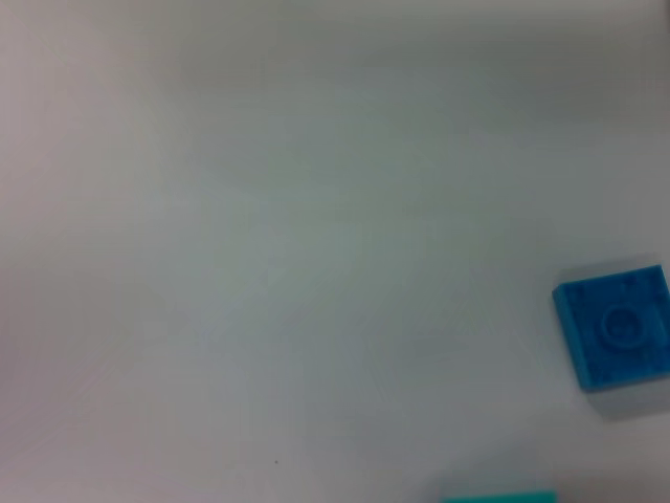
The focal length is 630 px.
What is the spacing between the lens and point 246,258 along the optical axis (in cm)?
21.3

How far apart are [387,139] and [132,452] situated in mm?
133

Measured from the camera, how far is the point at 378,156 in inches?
8.83

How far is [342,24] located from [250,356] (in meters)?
0.129

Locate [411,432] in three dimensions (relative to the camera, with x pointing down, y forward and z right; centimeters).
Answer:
(5.5, 19.5, 2.1)

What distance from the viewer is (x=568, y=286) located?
0.202 metres

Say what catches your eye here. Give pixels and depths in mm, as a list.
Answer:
- blue block (617, 330): 199 mm

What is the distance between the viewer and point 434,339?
20.4 cm

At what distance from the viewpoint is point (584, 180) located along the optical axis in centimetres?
22.0

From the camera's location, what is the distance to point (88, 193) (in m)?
0.222

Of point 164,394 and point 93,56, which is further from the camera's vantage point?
point 93,56

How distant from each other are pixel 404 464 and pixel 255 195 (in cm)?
10.1

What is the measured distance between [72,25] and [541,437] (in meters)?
0.222

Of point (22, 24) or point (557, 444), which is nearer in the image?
point (557, 444)

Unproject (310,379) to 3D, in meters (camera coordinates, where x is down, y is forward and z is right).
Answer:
(0.040, 0.200, -0.010)

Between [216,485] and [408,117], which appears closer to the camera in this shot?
[216,485]

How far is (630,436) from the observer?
7.63 inches

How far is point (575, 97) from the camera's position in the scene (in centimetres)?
23.0
